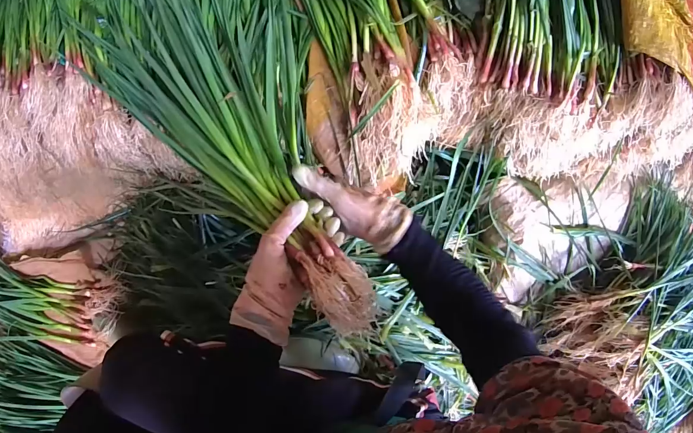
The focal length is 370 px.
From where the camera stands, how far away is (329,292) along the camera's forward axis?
372 millimetres

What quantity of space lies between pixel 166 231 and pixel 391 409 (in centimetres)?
49.6

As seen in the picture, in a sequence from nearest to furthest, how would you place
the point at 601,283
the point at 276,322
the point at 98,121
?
the point at 276,322
the point at 98,121
the point at 601,283

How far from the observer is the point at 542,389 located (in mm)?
226

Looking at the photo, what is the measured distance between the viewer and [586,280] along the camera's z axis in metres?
0.658

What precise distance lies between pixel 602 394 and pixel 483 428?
9.2 centimetres

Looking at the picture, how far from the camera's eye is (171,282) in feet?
2.052

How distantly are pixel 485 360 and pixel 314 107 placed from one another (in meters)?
0.446

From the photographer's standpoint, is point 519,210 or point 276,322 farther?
point 519,210

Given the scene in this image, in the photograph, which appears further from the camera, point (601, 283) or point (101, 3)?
point (601, 283)

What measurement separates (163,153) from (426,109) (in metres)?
0.405

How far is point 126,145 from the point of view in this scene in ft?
1.619

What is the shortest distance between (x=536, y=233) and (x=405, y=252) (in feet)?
1.237

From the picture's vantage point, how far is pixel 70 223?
0.708 m

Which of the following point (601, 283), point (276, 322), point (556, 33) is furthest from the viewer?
point (601, 283)

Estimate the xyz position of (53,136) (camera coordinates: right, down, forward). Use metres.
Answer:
(-0.516, -0.120, 0.480)

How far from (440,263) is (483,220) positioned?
1.134 ft

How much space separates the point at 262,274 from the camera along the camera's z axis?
0.377 m

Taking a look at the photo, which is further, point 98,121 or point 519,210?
point 519,210

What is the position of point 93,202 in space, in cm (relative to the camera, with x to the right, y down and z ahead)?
(-56.9, -1.3, 68.3)

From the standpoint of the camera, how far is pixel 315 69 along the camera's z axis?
22.29 inches

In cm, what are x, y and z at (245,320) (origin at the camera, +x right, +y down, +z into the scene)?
(-10.5, 11.2, 36.6)

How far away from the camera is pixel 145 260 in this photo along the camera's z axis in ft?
2.209
